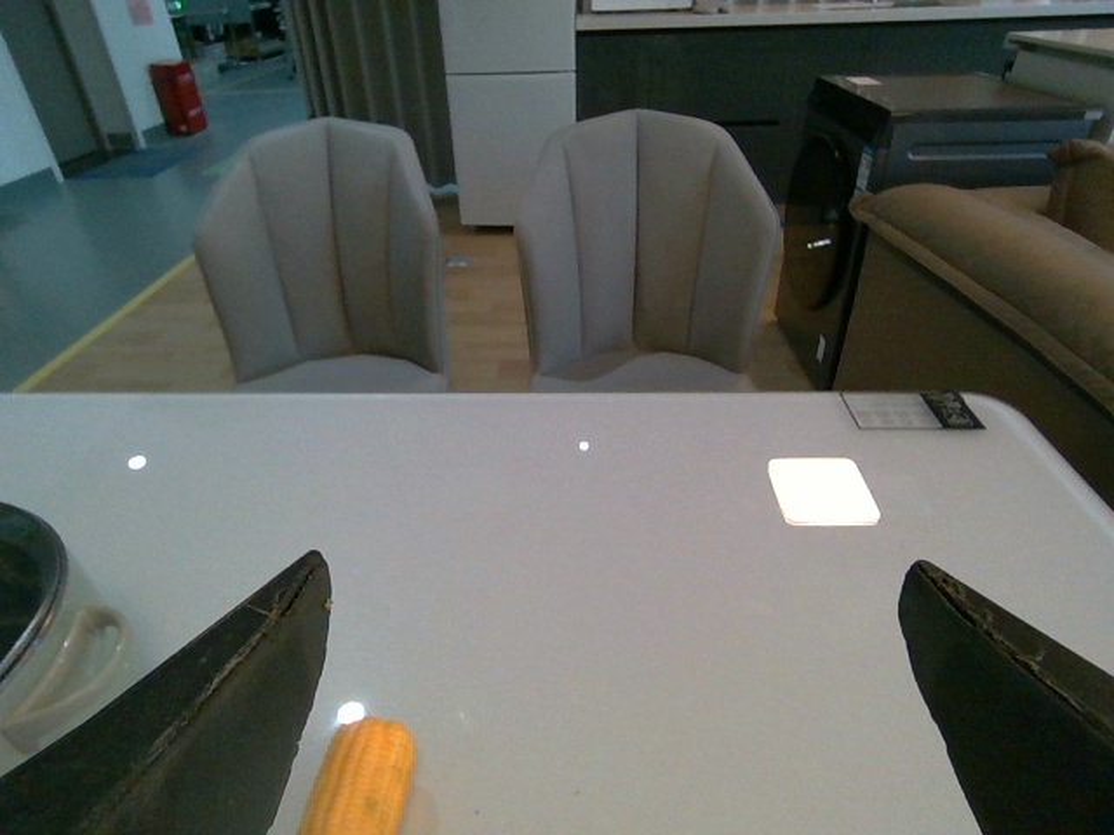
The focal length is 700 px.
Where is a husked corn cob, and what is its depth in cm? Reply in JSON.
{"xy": [361, 787], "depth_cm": 37.0}
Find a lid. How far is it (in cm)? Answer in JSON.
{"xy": [32, 552], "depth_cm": 44.5}
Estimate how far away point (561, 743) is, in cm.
44.9
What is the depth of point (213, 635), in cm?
7.9
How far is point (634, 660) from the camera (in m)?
0.506
